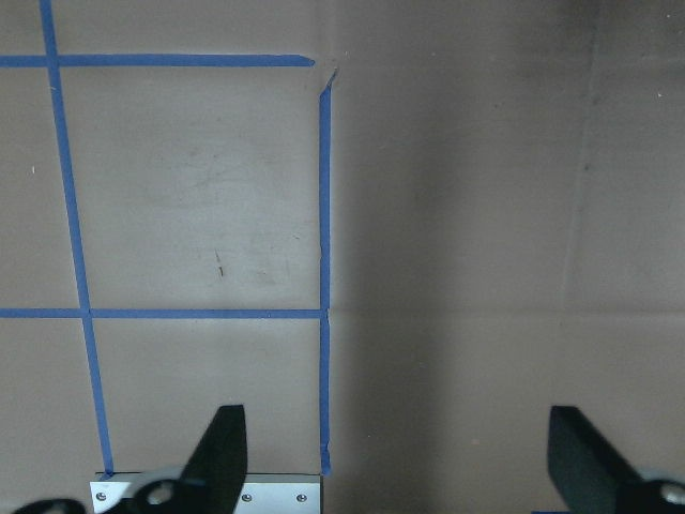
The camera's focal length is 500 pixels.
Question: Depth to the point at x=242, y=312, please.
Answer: around 49.5 centimeters

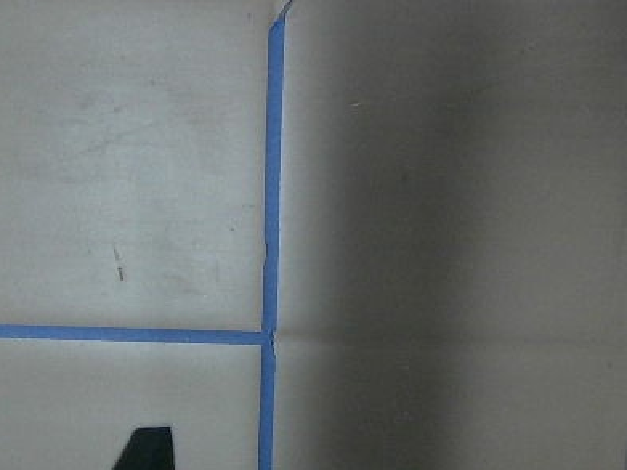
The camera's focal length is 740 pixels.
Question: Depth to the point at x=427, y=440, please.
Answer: around 53.9 centimeters

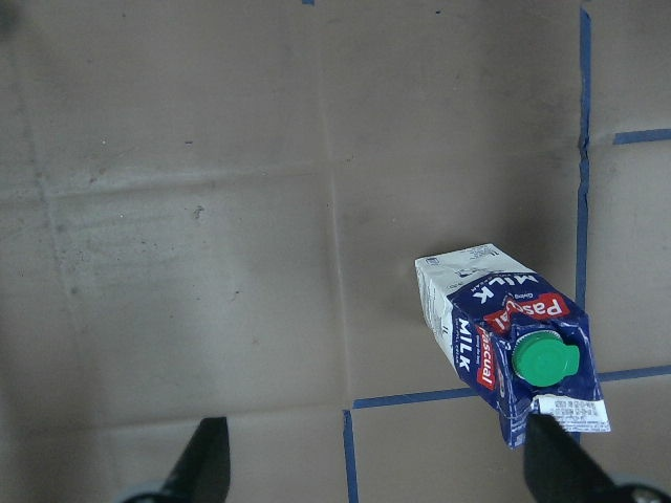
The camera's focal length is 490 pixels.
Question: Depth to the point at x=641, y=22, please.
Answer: around 42.0 centimeters

